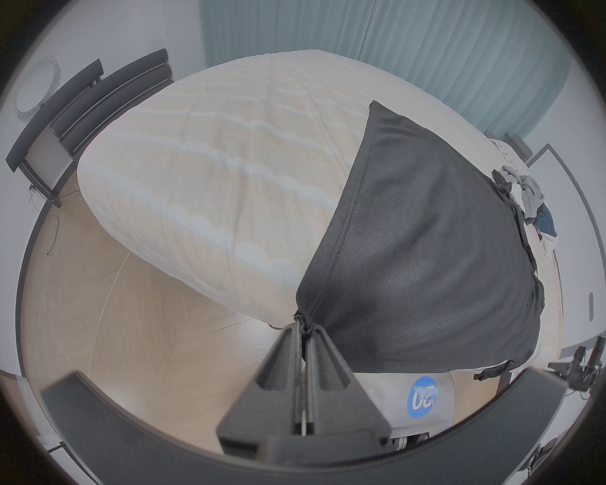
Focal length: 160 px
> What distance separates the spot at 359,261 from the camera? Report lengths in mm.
128 mm
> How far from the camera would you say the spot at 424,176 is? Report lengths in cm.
16.7 cm
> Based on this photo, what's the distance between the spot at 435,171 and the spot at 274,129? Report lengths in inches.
8.9 in
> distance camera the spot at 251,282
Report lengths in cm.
12.9 cm
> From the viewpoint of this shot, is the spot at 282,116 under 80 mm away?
No
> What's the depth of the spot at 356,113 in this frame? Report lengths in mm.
241 mm
